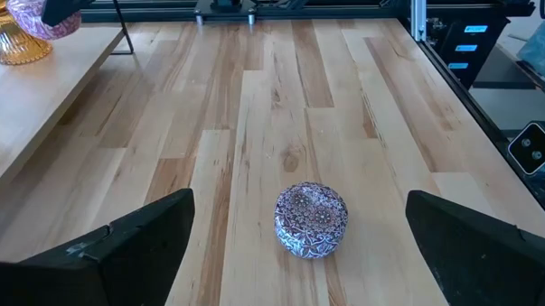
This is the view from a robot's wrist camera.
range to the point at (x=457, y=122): 388mm
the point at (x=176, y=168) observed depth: 334mm
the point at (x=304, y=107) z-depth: 414mm
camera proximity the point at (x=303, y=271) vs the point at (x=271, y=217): the point at (x=303, y=271)
